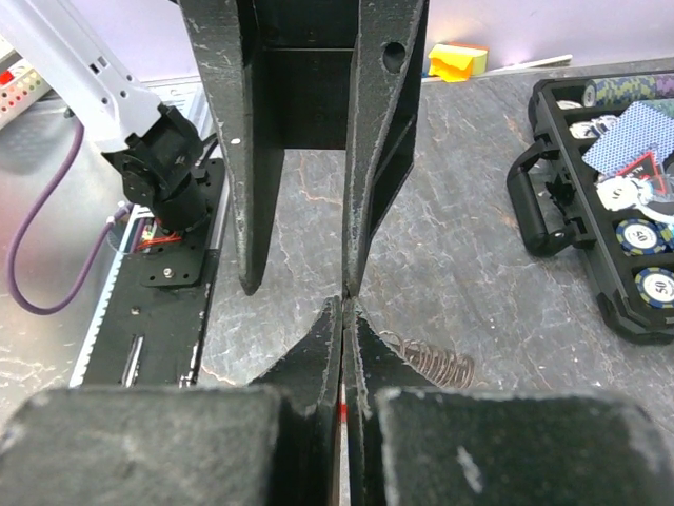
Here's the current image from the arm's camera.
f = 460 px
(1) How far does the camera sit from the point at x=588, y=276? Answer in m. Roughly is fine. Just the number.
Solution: 0.45
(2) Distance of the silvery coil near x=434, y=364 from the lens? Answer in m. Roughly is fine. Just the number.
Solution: 0.42
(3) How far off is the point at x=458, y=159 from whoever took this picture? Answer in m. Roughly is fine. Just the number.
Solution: 0.57
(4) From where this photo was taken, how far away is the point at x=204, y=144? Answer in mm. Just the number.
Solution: 545
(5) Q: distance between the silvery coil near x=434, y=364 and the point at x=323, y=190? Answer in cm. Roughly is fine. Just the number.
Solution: 26
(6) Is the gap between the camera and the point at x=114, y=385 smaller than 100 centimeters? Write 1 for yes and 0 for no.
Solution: 1
